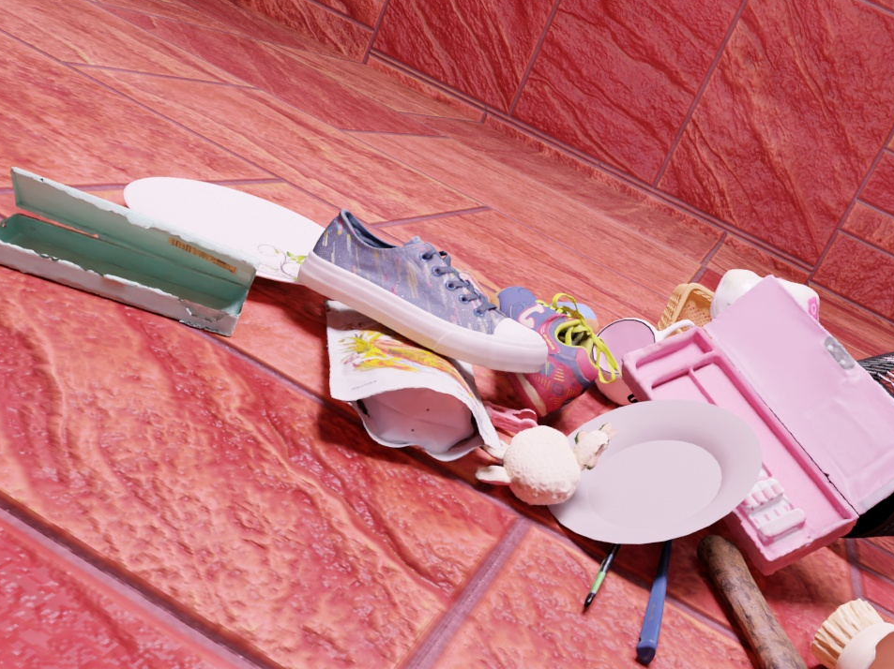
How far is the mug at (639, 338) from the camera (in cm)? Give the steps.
Edges: (684, 319), (618, 405)
True span across the view ~ 11.8 cm
Apparent span = sqrt((684 - 618)**2 + (405 - 319)**2) = 108 px
Focal length ~ 860 px
Depth = focal length * true span / apparent span = 860 * 11.8 / 108 = 94.0 cm
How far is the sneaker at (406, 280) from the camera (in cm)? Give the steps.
Edges: (316, 241), (547, 357)
True span across the view ~ 22.6 cm
Apparent span = sqrt((547 - 316)**2 + (357 - 241)**2) = 258 px
Depth = focal length * true span / apparent span = 860 * 22.6 / 258 = 75.3 cm
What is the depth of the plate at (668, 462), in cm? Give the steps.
Edges: (548, 507), (760, 448)
True span across the view ~ 17.3 cm
Apparent span = sqrt((760 - 548)**2 + (507 - 448)**2) = 220 px
Depth = focal length * true span / apparent span = 860 * 17.3 / 220 = 67.6 cm
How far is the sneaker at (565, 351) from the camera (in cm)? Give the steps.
Edges: (505, 288), (563, 407)
True span across the view ~ 13.6 cm
Apparent span = sqrt((563 - 505)**2 + (407 - 288)**2) = 132 px
Depth = focal length * true span / apparent span = 860 * 13.6 / 132 = 88.6 cm
